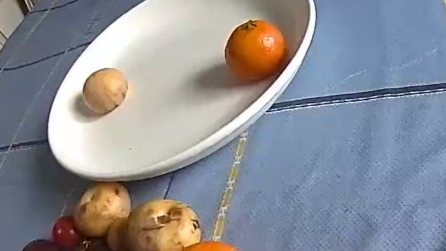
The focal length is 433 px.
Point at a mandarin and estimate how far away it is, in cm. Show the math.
Pixel: (256, 50)
Endpoints: (226, 61), (286, 40)
Apparent size = sqrt((286 - 226)^2 + (61 - 40)^2) = 64 px
Real size: about 4.6 cm
Distance from the camera = focal length * real size / apparent size = 433 * 4.6 / 64 = 31.1 cm
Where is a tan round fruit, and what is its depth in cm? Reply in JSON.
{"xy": [106, 91], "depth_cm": 35.9}
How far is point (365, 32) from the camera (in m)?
0.331
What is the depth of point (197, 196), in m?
0.293
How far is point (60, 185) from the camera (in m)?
0.359
